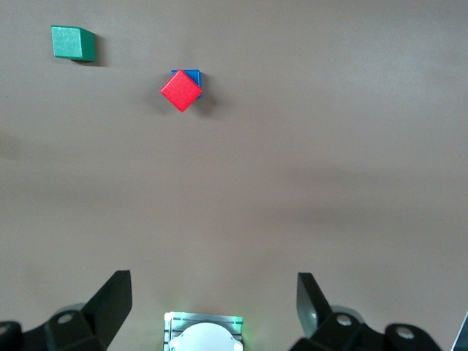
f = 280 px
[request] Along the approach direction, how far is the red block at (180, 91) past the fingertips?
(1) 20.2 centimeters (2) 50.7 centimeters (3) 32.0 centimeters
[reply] (3) 32.0 centimeters
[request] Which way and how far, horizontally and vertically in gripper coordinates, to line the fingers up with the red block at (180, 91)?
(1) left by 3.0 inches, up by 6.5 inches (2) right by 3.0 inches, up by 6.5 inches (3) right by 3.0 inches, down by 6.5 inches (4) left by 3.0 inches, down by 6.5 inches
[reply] (1) left by 3.0 inches, up by 6.5 inches
